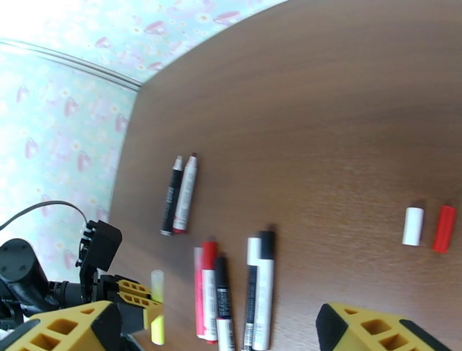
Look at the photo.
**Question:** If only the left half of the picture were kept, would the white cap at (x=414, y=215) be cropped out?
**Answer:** Yes.

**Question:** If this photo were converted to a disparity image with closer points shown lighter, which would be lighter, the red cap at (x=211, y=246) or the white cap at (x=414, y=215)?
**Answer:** The white cap.

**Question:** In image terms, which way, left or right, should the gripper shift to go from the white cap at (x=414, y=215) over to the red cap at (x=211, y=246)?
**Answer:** Left.

